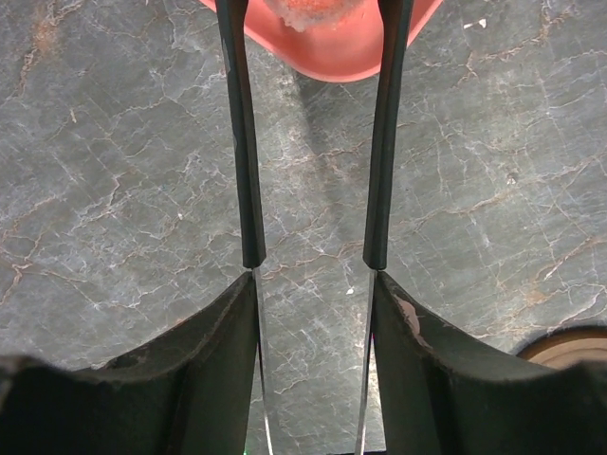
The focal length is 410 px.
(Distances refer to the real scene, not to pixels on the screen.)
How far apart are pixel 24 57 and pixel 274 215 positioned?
5.55 inches

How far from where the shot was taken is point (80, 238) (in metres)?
0.25

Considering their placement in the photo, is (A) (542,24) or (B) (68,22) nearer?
(A) (542,24)

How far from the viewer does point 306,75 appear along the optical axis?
172mm

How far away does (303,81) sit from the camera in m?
0.19

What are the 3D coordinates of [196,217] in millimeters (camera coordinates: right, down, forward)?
(-59, -6, 232)

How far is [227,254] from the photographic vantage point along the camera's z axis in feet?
0.79

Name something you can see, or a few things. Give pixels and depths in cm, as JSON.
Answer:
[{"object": "pink tray", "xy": [339, 57], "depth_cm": 17.4}]

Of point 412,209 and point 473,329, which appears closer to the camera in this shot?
point 412,209

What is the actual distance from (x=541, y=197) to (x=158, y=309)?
23.5cm

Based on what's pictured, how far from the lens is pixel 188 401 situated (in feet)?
0.22

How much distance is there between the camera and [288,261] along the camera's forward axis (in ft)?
0.78

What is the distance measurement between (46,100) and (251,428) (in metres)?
0.26

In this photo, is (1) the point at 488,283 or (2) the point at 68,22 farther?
(1) the point at 488,283

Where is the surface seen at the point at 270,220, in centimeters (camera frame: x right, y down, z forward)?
(-1.8, -0.4, 22.6)

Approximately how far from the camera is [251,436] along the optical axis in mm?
327

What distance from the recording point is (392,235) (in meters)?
0.22
